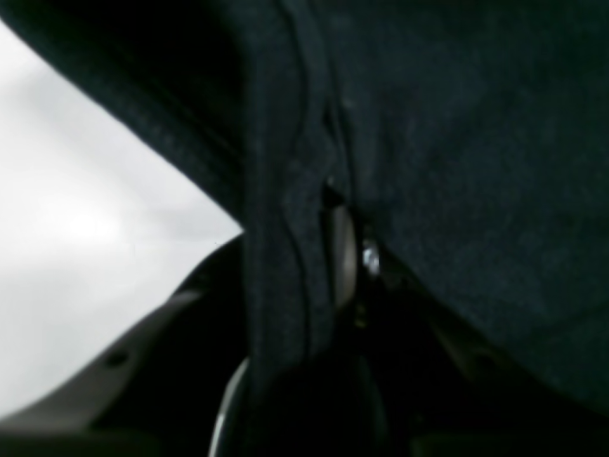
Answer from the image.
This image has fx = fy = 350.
The spot at pixel column 35, row 388 vs the spot at pixel column 25, row 96: is the first one nearer the camera? Answer yes or no.
Answer:
No
From the camera, how far is the spot at pixel column 108, row 252 in meters?
Answer:
Approx. 0.141 m
What is the depth value of the spot at pixel column 14, row 334 in meters?
Answer:
Approx. 0.147 m
Need depth of the spot at pixel column 12, row 300 from the camera. [meters]
Answer:
Approx. 0.143 m
